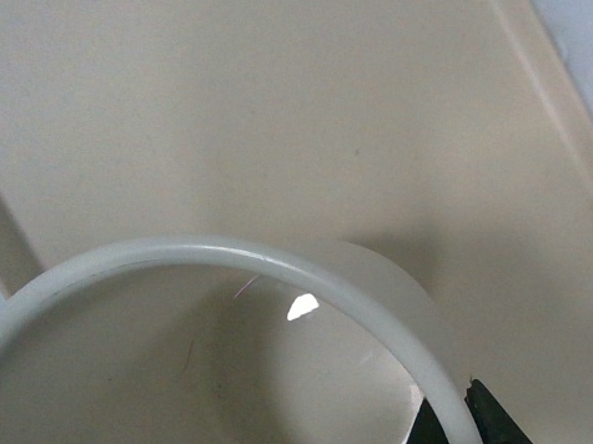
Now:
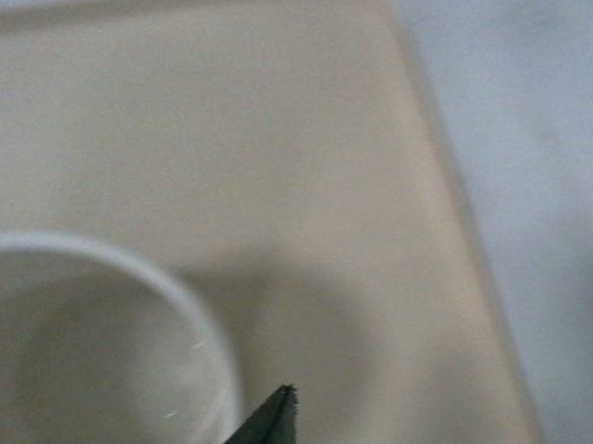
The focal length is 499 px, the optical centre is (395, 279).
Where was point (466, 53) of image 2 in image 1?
out of view
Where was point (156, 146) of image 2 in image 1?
[180, 23]
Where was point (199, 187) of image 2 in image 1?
[242, 60]
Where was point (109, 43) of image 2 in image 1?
out of view
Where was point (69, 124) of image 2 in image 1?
[77, 22]
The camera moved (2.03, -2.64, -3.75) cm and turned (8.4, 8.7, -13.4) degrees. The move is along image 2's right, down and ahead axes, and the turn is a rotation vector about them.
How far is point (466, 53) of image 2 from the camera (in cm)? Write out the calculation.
Same point in image 1: out of view, so can't triangulate
Estimated depth ≈ 25.5 cm
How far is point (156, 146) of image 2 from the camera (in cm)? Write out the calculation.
Same point in image 1: (180, 23)
Lens distortion: small
With the camera's turn undone = (180, 23) rotated by (-8.4, -8.7, 13.4) degrees = (162, 45)
Disparity in y = 45 - 146 = -101 px
Pixels from centre = 45 - 279 = -234 px
Depth = (focal length × move down - pixels from centre × move ahead) / disparity = (499 × (-2.64) - (-234) × (-3.75)) / (-101) = (-1317.36 - 877.5) / (-101) = -2194.86 / (-101) = 21.7 cm
